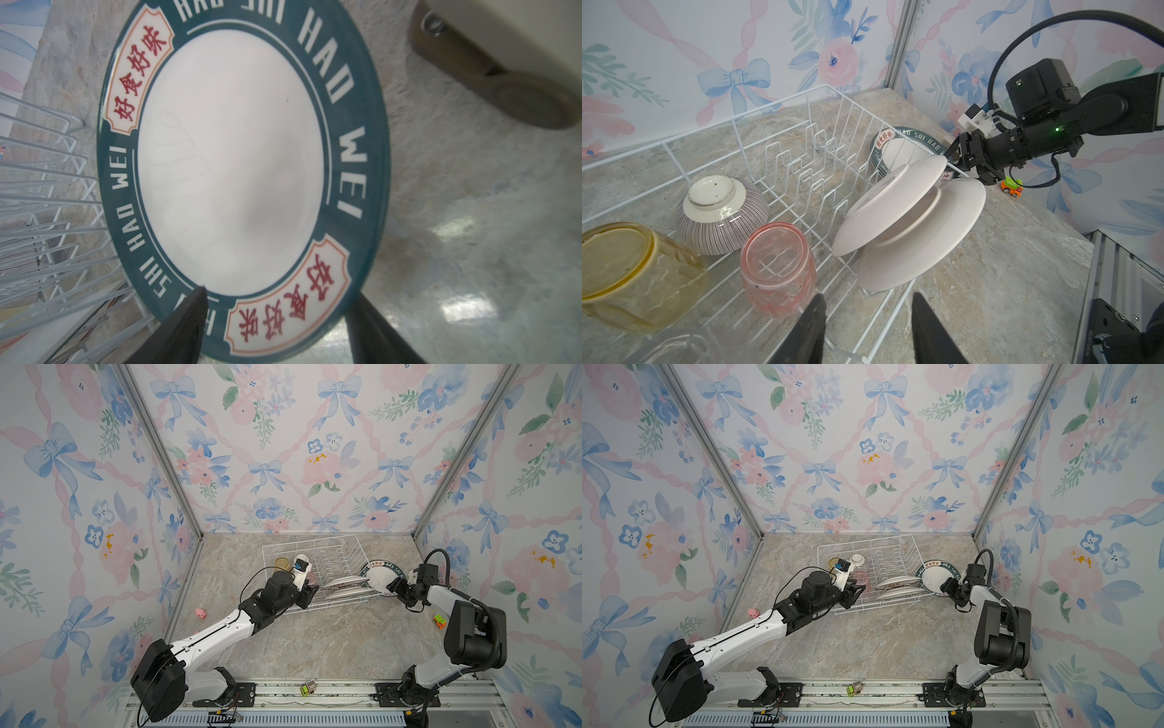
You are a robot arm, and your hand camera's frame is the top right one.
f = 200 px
### Say the depth of the ribbed bowl at (x=721, y=214).
(A) 10.6 cm
(B) 25.3 cm
(C) 16.4 cm
(D) 6.8 cm
B

### Sideways, where's the yellow tumbler at (x=629, y=270) compared to the fingertips?
(A) left by 19.7 cm
(B) right by 19.7 cm
A

### Which side would I find the pink tumbler at (x=777, y=268) on relative to my fingers, left or right?
(A) right
(B) left
B

